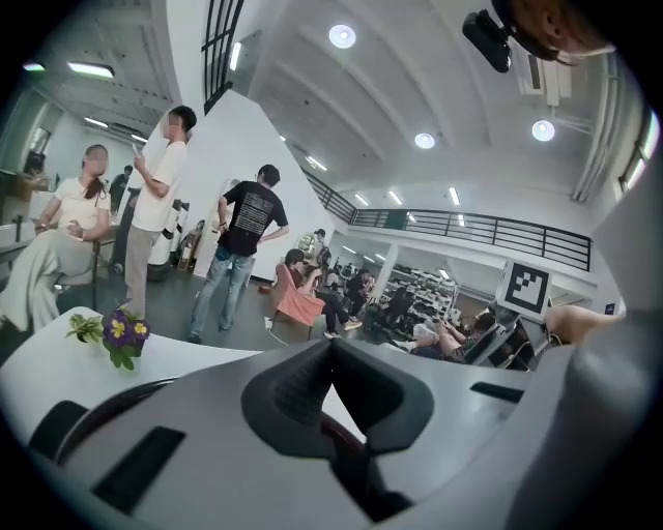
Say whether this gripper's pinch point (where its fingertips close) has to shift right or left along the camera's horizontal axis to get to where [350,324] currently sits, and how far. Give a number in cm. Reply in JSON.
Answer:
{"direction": "right", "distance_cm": 30.1}

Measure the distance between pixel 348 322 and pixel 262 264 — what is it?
239.5 centimetres

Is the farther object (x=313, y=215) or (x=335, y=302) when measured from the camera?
(x=313, y=215)

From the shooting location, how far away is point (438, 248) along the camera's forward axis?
3857mm

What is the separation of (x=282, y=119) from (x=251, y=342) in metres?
7.832

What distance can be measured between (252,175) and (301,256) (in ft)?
7.621

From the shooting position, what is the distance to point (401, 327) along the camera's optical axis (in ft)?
12.889

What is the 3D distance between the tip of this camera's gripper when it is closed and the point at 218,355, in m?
0.425

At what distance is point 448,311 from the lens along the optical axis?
3.312m

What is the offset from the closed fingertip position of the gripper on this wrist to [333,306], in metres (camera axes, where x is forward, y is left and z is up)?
(2.068, -0.039, -0.606)

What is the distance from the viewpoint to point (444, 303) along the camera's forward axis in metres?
3.418

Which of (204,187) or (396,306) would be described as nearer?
(204,187)

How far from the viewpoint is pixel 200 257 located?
2.232 meters

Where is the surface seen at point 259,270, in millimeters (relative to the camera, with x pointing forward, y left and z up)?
(3499, 1646, -236)

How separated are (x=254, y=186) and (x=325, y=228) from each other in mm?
3255

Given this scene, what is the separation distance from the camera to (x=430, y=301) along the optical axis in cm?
370.2

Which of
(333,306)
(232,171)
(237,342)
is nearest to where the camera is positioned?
(237,342)

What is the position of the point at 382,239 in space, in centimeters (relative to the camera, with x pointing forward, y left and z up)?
(540.3, -188.9, 75.2)

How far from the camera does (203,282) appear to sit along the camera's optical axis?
2.175 meters

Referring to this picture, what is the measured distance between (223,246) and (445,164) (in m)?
6.807

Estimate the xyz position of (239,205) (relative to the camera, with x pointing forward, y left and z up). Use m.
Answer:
(1.240, 0.795, 0.490)

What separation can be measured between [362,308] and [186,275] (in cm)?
394.6

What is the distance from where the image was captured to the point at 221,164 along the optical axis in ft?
8.053

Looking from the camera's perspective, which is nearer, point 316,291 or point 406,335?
point 316,291

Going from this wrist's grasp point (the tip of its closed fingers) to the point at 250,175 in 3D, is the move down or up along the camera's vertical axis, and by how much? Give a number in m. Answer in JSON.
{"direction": "up", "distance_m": 1.846}

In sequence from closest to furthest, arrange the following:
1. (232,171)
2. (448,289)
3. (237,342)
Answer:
(237,342) → (232,171) → (448,289)

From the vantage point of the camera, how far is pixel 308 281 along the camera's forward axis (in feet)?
6.300
